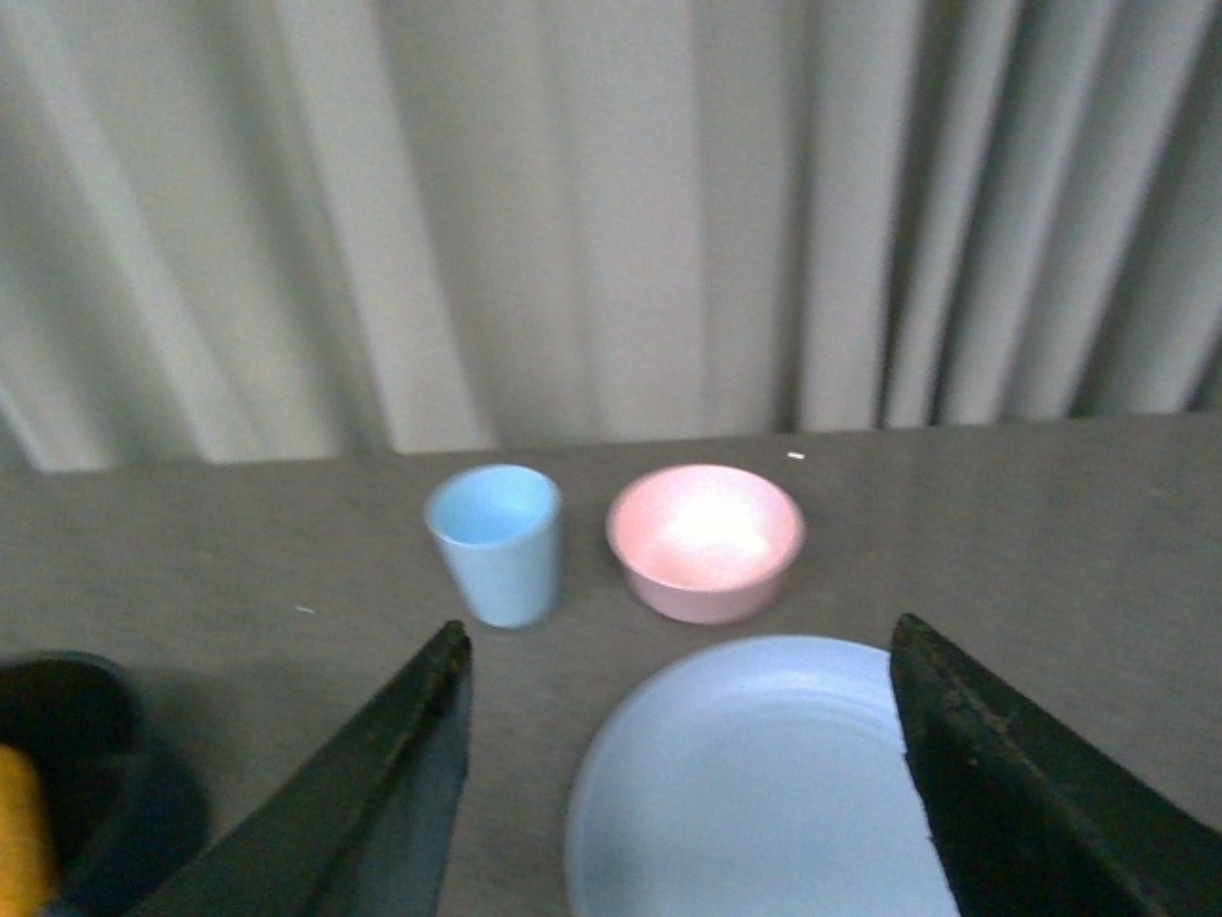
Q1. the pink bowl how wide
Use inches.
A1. around 4.8 in

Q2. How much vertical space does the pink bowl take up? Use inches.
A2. around 1.7 in

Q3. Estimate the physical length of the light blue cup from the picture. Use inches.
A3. around 4.0 in

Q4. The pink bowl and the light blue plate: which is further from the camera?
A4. the pink bowl

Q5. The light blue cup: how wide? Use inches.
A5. around 2.9 in

